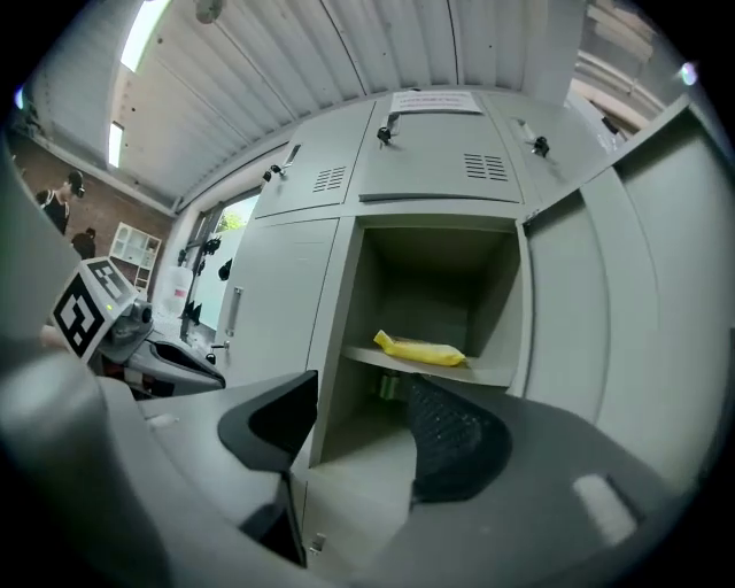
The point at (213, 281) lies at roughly 174.6 centimetres from the camera.
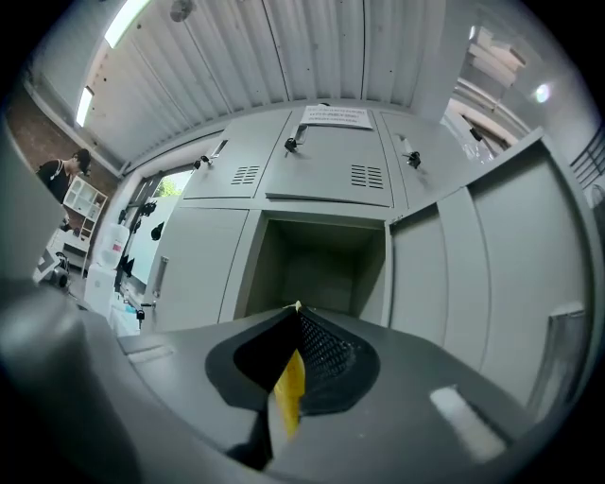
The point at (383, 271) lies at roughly 26.7 centimetres from the camera.
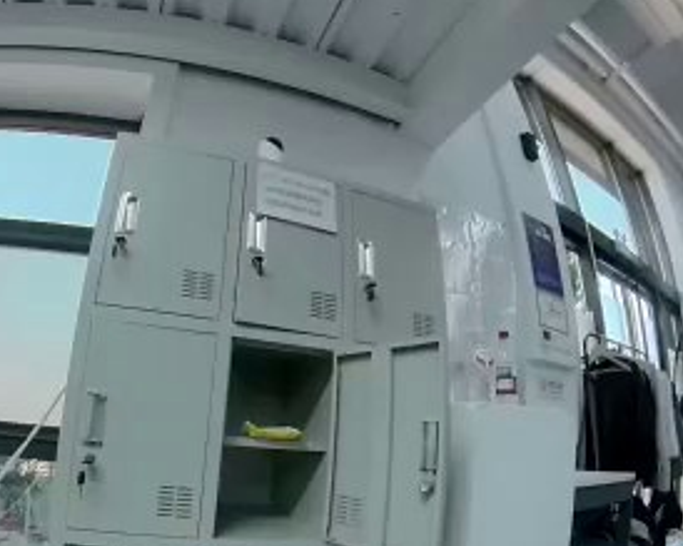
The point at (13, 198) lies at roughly 125.7 centimetres from the camera.
